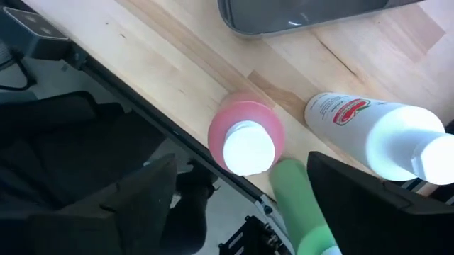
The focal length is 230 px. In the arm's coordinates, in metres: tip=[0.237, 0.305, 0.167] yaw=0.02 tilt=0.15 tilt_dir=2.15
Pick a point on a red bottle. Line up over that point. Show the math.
Red bottle: pixel (244, 138)
Going straight down, the gripper lands at: (248, 157)
Gap right in the image ≈ -0.003 m
Gap up in the image ≈ 0.010 m
Image right, in the arm's axes = (cos(yaw), sin(yaw)) = (cos(0.02), sin(0.02)) = (1.000, 0.020)
Image up, in the arm's axes = (-sin(yaw), cos(yaw)) = (-0.020, 1.000)
Move = gap right × image right + gap up × image up = -0.003 × (1.000, 0.020) + 0.010 × (-0.020, 1.000) = (-0.003, 0.010) m
Target = tip + move = (0.237, 0.305) + (-0.003, 0.010) = (0.234, 0.315) m
Length of the move = √((-0.003)² + 0.010²) = 0.010 m
Lined up before the move (within 0.02 m)? 0.010 < 0.02, so yes
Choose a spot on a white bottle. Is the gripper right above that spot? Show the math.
White bottle: pixel (375, 138)
Going straight down, the gripper lands at: (248, 157)
Gap right in the image ≈ 0.078 m
Gap up in the image ≈ 0.003 m
Image right, in the arm's axes = (cos(yaw), sin(yaw)) = (cos(0.02), sin(0.02)) = (1.000, 0.020)
Image up, in the arm's axes = (-sin(yaw), cos(yaw)) = (-0.020, 1.000)
Move = gap right × image right + gap up × image up = 0.078 × (1.000, 0.020) + 0.003 × (-0.020, 1.000) = (0.078, 0.005) m
Target = tip + move = (0.237, 0.305) + (0.078, 0.005) = (0.315, 0.310) m
Length of the move = √(0.078² + 0.005²) = 0.078 m
Lined up (within 0.02 m)? 0.078 ≥ 0.02, so no
